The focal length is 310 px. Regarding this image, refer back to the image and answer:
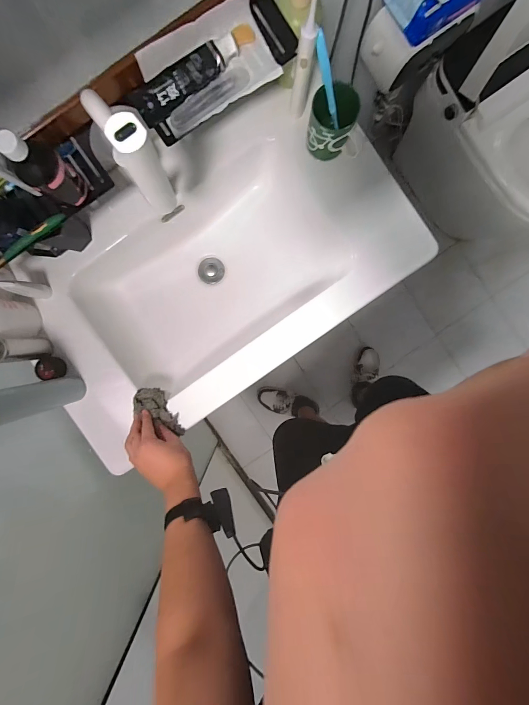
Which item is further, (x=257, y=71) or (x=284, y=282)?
(x=284, y=282)

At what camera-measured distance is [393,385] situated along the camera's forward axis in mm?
874

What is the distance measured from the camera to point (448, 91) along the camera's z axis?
0.937 metres

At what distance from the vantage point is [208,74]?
0.464 metres

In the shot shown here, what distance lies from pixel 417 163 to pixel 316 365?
0.876 m

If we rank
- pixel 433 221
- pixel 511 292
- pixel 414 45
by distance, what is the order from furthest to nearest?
pixel 511 292, pixel 433 221, pixel 414 45

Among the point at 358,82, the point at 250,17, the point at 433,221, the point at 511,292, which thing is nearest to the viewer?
the point at 250,17

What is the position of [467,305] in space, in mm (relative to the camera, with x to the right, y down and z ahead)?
(909, -209, 1395)

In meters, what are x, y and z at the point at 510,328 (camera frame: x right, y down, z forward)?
(1.158, -0.111, 1.467)

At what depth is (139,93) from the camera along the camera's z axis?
46.7 cm

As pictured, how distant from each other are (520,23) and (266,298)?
851 millimetres

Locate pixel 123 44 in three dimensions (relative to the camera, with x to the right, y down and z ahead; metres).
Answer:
(-0.226, -0.493, 0.499)

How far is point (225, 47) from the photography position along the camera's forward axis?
456 mm

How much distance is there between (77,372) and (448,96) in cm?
128.3

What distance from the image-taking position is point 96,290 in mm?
634

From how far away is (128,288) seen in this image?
2.250 feet

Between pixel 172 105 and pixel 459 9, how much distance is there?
62.6 centimetres

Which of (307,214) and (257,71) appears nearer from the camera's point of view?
(257,71)

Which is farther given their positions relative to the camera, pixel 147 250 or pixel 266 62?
pixel 147 250

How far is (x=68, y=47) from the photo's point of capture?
0.454 meters

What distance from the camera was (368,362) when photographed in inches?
53.40

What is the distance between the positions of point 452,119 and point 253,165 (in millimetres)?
767

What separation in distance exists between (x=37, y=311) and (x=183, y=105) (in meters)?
0.460
